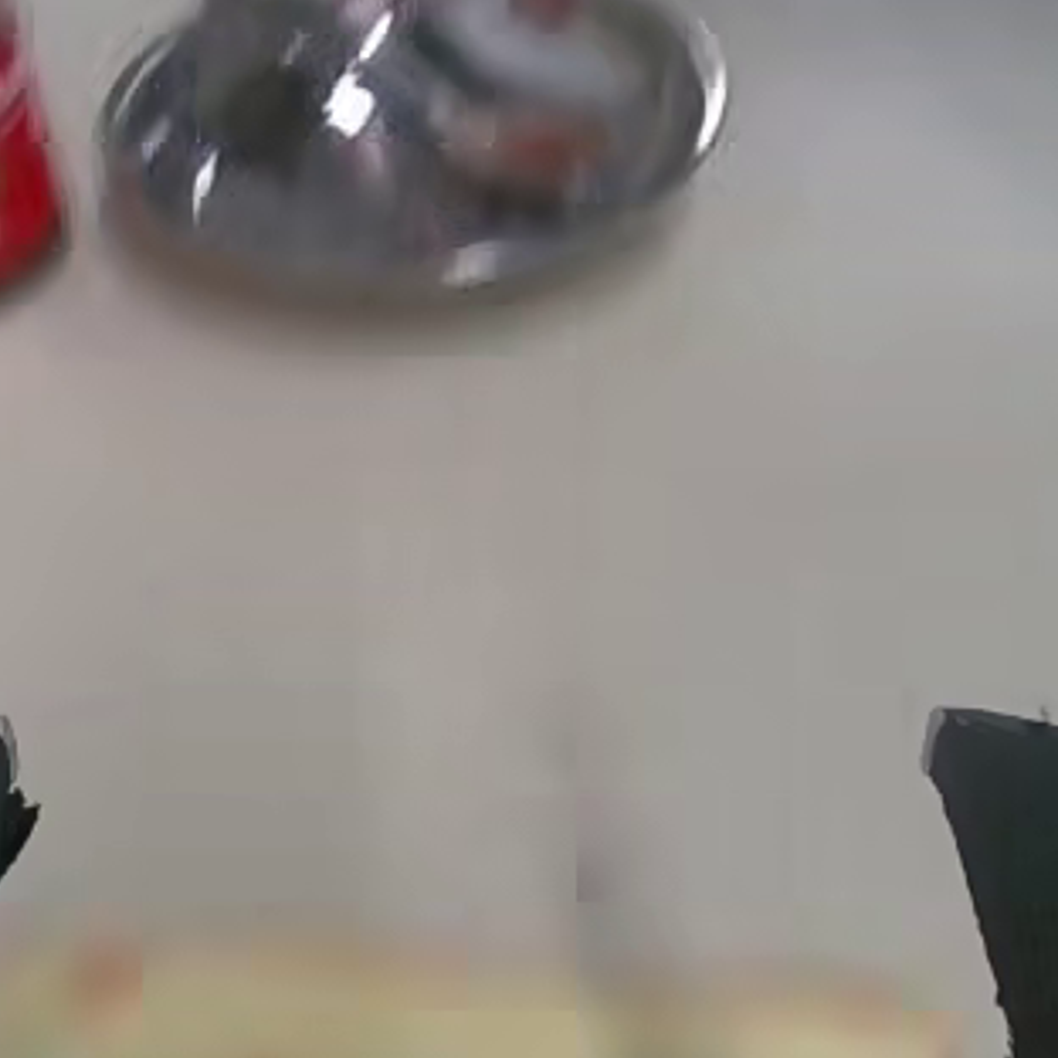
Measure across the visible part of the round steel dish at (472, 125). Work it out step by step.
Actual span ≈ 14.0 cm
Edge pixels: (103, 125), (720, 125)
Span in the image = 720 - 103 = 617 px
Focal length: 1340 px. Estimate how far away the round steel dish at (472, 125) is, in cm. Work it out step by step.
Distance from the camera = focal length · actual span / span in the image = 1340 · 14.0 / 617 = 30.4 cm
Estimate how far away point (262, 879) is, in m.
0.20
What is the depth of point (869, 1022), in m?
0.17
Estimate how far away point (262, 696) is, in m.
0.22
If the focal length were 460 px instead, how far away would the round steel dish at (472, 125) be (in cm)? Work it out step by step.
Distance from the camera = focal length · actual span / span in the image = 460 · 14.0 / 617 = 10.4 cm
